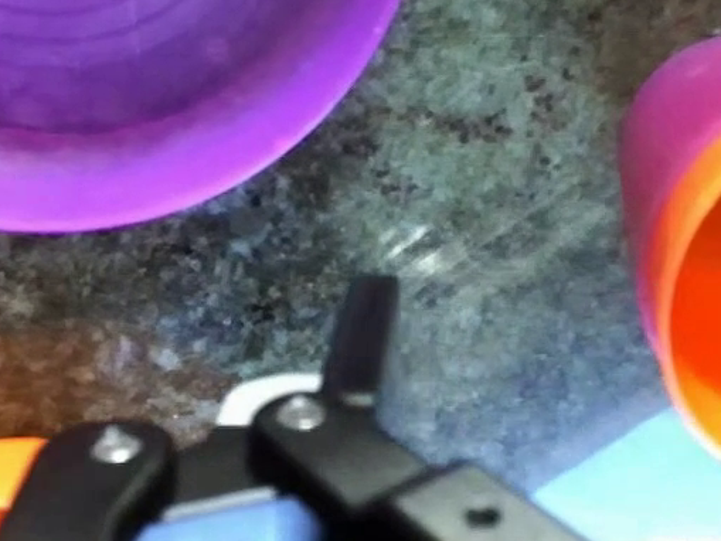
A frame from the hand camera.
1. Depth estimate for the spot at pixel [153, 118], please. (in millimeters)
267mm.
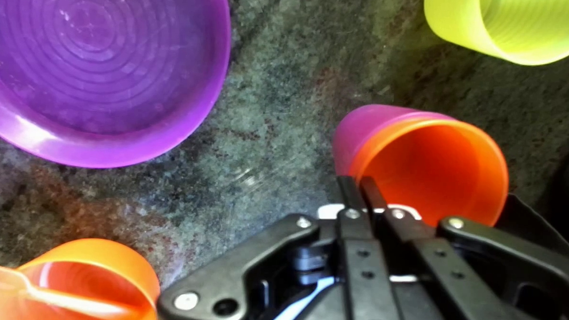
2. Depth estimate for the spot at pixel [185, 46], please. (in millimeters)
242mm.
